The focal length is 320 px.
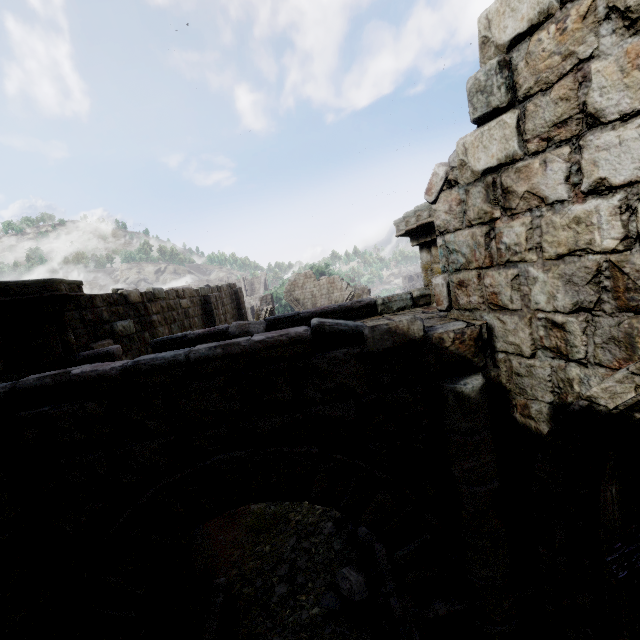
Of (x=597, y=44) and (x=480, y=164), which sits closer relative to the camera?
(x=597, y=44)

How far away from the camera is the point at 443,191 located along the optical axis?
10.9 feet

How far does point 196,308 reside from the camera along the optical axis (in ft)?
44.8

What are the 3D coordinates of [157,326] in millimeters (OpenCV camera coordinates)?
(-5193, 208, 10227)

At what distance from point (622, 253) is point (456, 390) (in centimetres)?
156

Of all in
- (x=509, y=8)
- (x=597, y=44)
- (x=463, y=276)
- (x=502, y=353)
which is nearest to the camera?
(x=597, y=44)

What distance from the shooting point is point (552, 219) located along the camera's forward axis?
2465mm

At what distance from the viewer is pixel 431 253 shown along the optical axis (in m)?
4.48

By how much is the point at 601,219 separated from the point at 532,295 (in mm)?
731

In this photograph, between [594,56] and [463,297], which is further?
[463,297]

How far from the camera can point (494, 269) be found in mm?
3002

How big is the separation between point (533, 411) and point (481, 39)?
3.20m

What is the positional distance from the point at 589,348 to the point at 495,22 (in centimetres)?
260

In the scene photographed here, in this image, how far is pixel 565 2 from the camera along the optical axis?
6.93ft

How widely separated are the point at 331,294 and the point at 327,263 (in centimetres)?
4238

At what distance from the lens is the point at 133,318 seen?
9.05 m

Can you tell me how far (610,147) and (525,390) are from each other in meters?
2.00

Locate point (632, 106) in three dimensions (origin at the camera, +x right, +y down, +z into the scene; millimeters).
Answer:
(1892, -1293, 1938)

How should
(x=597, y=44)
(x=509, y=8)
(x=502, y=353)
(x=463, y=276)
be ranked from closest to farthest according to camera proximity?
(x=597, y=44) → (x=509, y=8) → (x=502, y=353) → (x=463, y=276)

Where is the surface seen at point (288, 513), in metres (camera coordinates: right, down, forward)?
(-0.80, 4.94, 8.17)

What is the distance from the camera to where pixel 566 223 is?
2387 mm

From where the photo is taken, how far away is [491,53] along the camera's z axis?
2.54 metres

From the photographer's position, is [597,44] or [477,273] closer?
[597,44]
